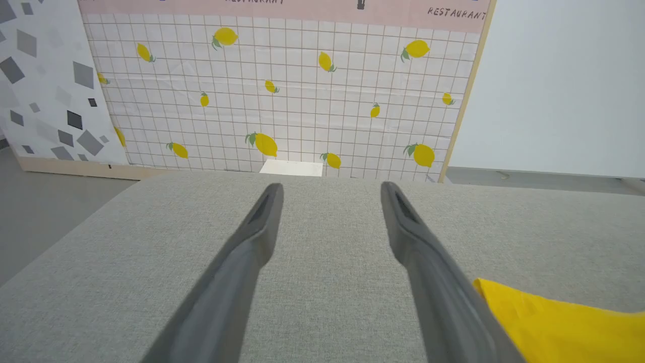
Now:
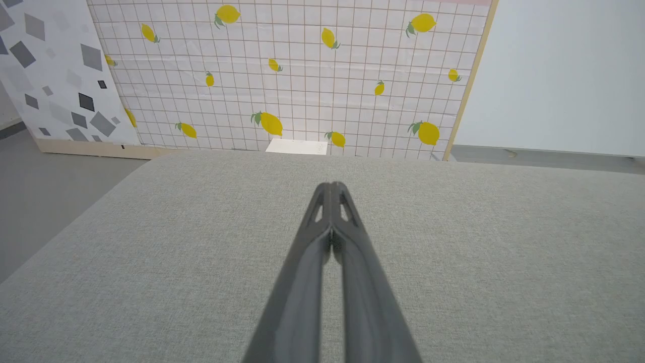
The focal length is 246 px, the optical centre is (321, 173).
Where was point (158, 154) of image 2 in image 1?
[147, 174]
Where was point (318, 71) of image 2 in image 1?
[314, 93]
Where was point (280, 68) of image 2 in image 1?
[276, 90]
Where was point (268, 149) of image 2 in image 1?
[262, 170]
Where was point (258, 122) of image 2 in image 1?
[252, 142]
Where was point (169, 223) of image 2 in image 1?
[157, 252]
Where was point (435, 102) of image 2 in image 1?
[429, 125]
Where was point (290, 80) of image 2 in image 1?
[286, 101]
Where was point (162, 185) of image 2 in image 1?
[150, 208]
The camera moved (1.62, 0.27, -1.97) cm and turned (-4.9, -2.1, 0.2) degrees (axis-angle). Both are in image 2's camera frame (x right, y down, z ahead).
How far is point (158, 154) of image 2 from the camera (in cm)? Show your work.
In image 1: (147, 174)
Lens distortion: small
Without the rotation = (147, 174) rotated by (4.9, 2.1, -0.2) degrees = (160, 154)
Parallax in x = 160 − 158 = 2 px, too small to triangulate
Depth ≈ 106.2 cm
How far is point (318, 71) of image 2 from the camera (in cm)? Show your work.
In image 1: (314, 93)
Lens distortion: small
Without the rotation = (314, 93) rotated by (4.9, 2.1, -0.2) degrees = (323, 69)
Parallax in x = 323 − 318 = 5 px, too small to triangulate
Depth ≈ 83.4 cm
